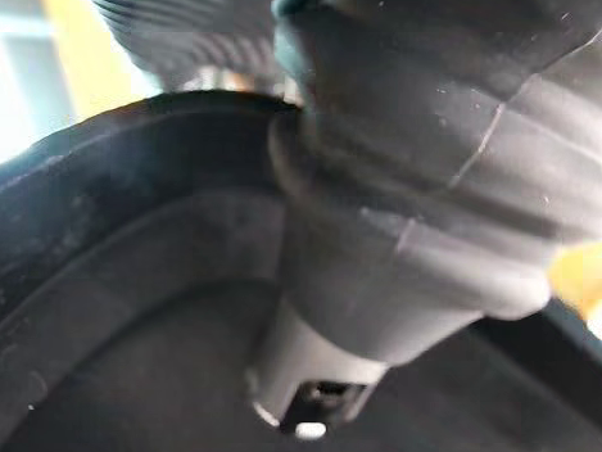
- measured depth of the surface at (532, 103) (inches): 2.3
- the surface at (532, 103) ↔ the surface at (81, 283) distance (inches): 3.6
- depth order the surface at (493, 9) vs the surface at (55, 319) - farther: surface at (55, 319)
- the surface at (8, 406) camera range (inches): 2.9
- nearer item, the surface at (131, 286) vs the surface at (578, 16): surface at (578, 16)
- est. distance the surface at (8, 406) to the surface at (55, 319) (inches): 0.8
